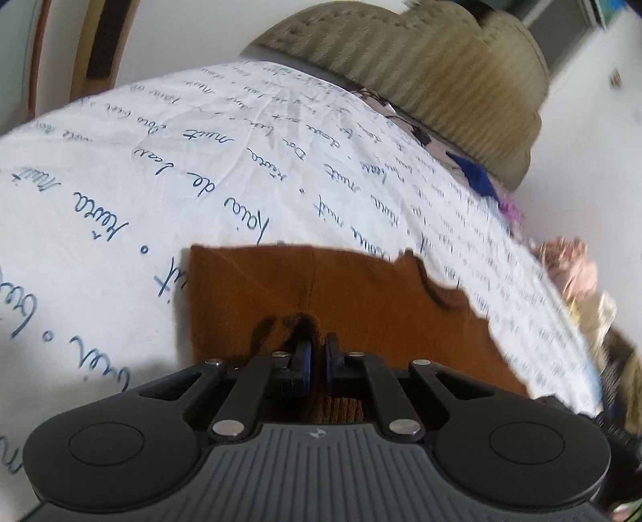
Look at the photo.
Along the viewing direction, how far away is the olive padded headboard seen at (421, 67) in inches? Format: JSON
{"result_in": 36.8}
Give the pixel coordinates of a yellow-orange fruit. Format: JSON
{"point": null}
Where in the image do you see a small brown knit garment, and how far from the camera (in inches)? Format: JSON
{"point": [322, 288], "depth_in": 8.2}
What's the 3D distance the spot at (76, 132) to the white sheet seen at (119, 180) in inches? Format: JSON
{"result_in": 3.7}
